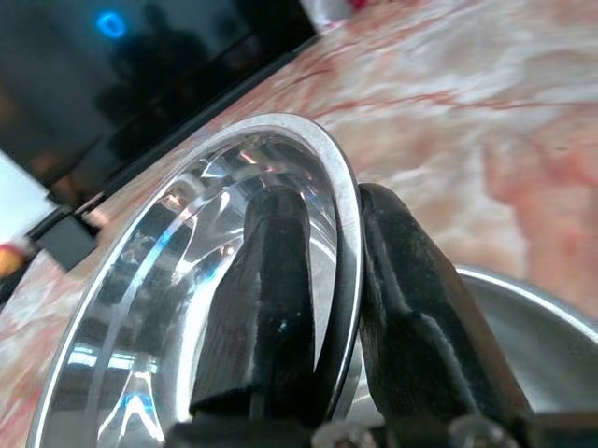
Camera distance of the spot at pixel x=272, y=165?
141 mm.
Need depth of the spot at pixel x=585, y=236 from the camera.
175 mm.
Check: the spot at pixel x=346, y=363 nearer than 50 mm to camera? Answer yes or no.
No.
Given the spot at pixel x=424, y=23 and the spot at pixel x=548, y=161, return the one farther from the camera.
The spot at pixel x=424, y=23.
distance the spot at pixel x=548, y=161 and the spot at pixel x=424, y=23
383 mm.
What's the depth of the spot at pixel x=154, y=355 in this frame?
167 mm.
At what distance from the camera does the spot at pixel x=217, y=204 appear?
168 mm.
